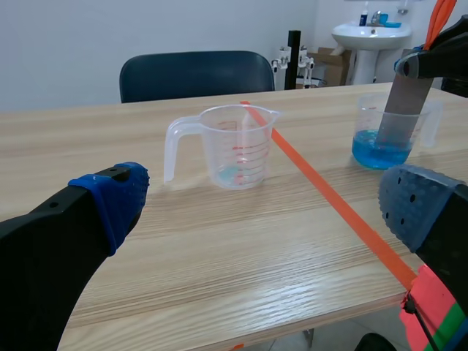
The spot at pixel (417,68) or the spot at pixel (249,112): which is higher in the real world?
The spot at pixel (417,68)

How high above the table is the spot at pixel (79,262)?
146 mm

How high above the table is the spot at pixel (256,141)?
71 mm

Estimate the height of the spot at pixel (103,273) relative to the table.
0 mm

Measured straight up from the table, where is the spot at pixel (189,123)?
80 mm

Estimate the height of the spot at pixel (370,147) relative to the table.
33 mm

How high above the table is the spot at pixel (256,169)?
31 mm

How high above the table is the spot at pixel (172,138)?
64 mm

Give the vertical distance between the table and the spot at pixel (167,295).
0 mm

